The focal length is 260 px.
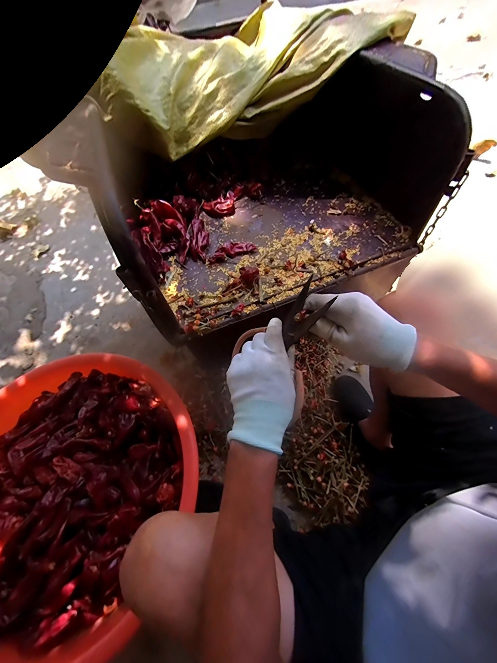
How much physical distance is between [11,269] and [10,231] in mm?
281

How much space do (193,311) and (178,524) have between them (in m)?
0.321

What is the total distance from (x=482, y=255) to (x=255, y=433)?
1.784m

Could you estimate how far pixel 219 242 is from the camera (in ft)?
1.937

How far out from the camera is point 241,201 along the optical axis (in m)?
0.653

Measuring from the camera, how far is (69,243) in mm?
1242

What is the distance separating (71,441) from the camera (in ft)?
1.888

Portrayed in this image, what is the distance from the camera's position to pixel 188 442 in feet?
1.875

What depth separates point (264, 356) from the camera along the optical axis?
0.310 m

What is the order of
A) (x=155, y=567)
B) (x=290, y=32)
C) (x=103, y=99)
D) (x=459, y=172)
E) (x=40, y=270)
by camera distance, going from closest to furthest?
1. (x=155, y=567)
2. (x=459, y=172)
3. (x=103, y=99)
4. (x=290, y=32)
5. (x=40, y=270)

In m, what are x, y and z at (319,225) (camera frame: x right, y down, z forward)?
(0.161, -0.239, 0.590)

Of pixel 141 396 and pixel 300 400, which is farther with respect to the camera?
pixel 141 396

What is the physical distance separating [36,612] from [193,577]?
0.460 metres

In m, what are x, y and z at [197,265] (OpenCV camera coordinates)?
(-0.109, -0.141, 0.560)

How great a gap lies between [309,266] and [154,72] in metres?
0.536

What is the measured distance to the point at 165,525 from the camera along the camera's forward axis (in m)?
0.303

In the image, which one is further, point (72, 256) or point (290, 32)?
point (72, 256)

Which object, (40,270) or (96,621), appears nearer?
(96,621)

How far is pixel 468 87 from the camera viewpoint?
1.742 metres

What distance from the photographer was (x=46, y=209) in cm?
138.6

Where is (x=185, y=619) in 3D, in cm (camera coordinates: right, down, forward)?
(-6.0, 27.7, 25.1)

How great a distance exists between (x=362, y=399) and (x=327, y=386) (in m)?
0.103

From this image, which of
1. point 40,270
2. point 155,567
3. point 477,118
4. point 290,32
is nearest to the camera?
point 155,567
